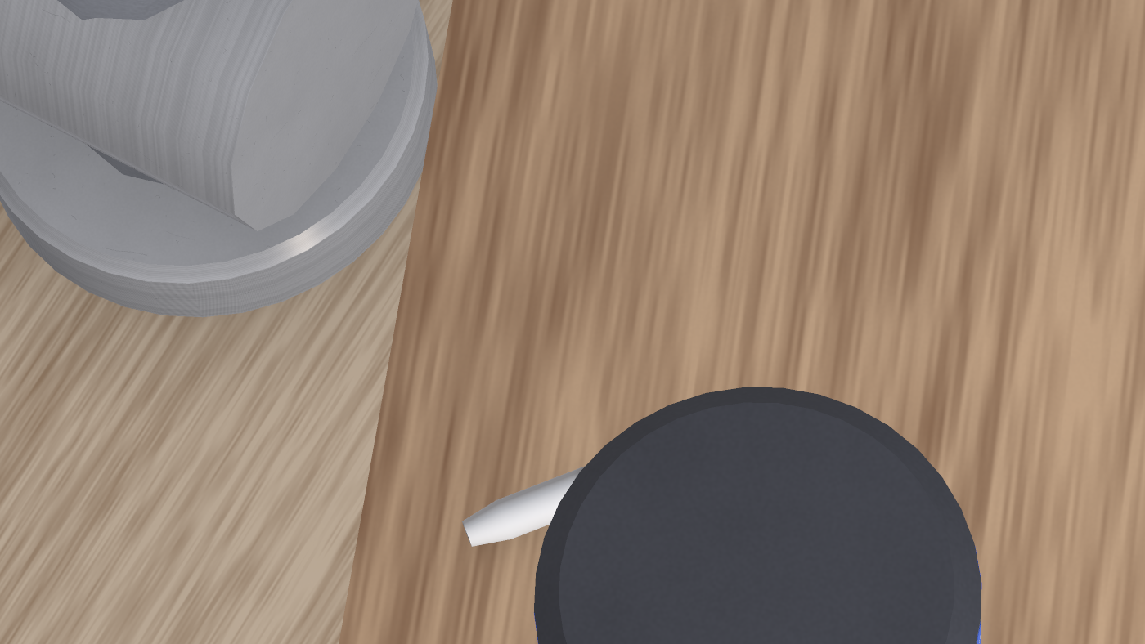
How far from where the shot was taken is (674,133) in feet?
2.571

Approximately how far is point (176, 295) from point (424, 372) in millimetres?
519

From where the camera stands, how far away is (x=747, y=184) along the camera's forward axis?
77.9 cm

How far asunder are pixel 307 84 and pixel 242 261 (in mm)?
76

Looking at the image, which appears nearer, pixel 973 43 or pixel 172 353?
pixel 973 43

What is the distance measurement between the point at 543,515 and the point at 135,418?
553 millimetres

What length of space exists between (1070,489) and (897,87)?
3.33 inches

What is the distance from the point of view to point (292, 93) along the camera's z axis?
1207mm

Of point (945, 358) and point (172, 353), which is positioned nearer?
point (945, 358)

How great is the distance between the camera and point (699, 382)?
765 mm

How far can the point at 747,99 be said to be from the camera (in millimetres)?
785

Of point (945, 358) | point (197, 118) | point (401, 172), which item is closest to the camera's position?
point (945, 358)

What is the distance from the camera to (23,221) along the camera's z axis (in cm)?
128.3

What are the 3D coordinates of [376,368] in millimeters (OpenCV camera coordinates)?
(-60, 14, 1289)

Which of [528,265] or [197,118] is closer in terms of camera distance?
[528,265]

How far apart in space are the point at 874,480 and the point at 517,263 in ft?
0.538

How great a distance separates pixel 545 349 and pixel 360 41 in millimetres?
481

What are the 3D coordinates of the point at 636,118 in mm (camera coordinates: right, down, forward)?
(12, -38, 785)

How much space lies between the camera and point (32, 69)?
1.208 m

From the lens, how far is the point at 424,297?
775 mm

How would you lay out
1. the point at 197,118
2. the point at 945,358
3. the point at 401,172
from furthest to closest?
the point at 401,172 > the point at 197,118 > the point at 945,358

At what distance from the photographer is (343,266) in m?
1.297

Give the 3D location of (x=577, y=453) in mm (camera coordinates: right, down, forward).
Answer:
(1, 24, 761)
